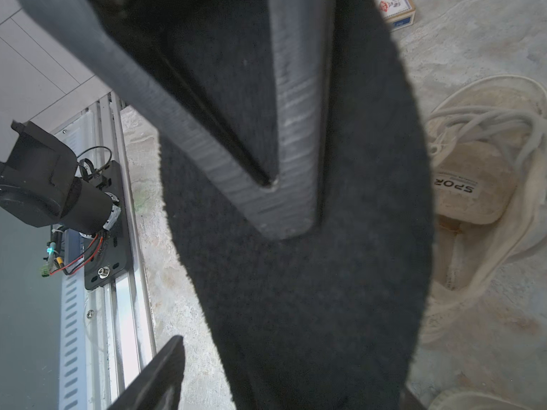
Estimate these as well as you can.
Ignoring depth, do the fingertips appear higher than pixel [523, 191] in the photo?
no
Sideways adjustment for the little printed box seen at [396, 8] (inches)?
7.2 inches to the right
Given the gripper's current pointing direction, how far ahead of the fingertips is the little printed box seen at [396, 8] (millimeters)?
roughly 358 millimeters
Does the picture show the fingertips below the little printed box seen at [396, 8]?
yes
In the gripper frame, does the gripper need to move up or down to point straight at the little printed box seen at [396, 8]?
up
